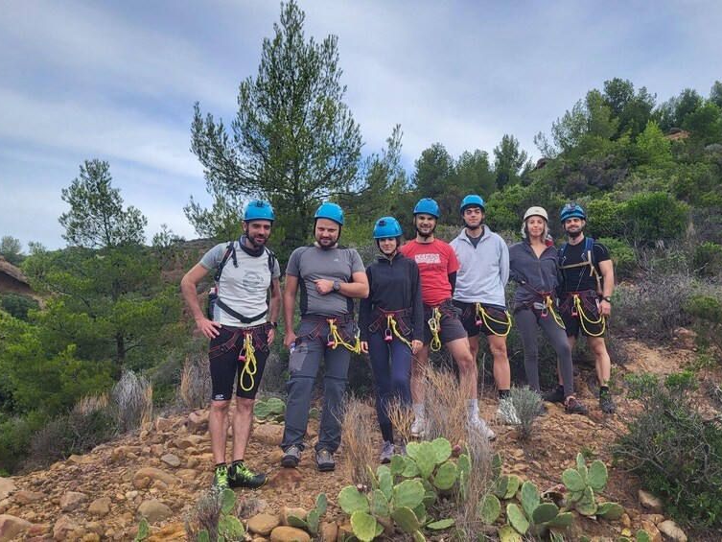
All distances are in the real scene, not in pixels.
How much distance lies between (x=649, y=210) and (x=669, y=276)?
3695mm

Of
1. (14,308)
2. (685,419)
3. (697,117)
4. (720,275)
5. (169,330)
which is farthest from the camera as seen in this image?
(14,308)

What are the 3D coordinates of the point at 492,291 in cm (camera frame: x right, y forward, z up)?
(116, 397, -18)

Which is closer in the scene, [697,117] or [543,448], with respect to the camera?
[543,448]

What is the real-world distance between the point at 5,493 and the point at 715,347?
6.98m

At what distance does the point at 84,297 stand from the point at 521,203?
1416 centimetres

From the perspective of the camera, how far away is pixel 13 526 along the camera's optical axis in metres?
2.81

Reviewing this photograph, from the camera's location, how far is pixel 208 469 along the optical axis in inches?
138

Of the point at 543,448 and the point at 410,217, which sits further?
the point at 410,217

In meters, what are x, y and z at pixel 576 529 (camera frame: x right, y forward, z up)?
(1.16, 2.42, -1.39)

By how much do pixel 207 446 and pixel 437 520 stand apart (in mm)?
2322

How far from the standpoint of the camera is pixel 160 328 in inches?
507

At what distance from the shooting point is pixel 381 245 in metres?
3.55

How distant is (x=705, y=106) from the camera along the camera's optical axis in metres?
23.0

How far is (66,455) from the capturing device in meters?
5.83

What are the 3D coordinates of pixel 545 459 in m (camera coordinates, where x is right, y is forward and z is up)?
(1.32, 3.22, -1.35)

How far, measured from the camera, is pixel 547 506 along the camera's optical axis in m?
2.26

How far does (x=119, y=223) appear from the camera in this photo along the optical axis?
14.8 m

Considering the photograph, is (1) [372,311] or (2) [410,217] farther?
(2) [410,217]

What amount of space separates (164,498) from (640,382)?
3.33m

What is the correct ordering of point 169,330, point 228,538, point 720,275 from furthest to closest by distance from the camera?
point 169,330 > point 720,275 > point 228,538

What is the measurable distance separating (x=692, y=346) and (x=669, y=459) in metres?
3.83

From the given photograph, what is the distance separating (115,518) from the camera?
2.87 m
